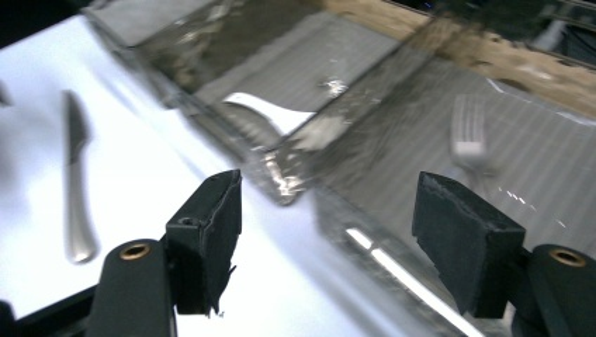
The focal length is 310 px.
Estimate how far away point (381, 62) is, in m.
0.22
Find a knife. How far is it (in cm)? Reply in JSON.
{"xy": [76, 183], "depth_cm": 28.5}
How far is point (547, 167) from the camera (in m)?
0.24
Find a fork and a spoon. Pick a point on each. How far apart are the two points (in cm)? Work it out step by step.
Fork: pixel (470, 141), depth ≈ 26.0 cm
Spoon: pixel (271, 110), depth ≈ 29.4 cm
Difference in the image plane ≈ 17.6 cm
Depth difference = 29.4 - 26.0 = 3.4 cm
Straight-line distance = sqrt(difference in the image plane^2 + depth difference^2) = sqrt(17.6^2 + 3.4^2) = 17.9 cm
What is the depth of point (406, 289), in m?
0.18
